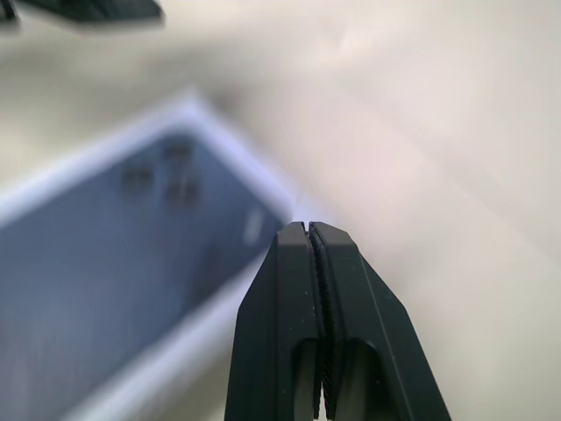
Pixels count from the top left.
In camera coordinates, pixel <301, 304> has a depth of 2.5 inches.
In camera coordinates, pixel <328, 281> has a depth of 2.7 inches.
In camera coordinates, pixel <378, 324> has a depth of 2.4 inches.
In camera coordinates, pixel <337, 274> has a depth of 2.7 inches.
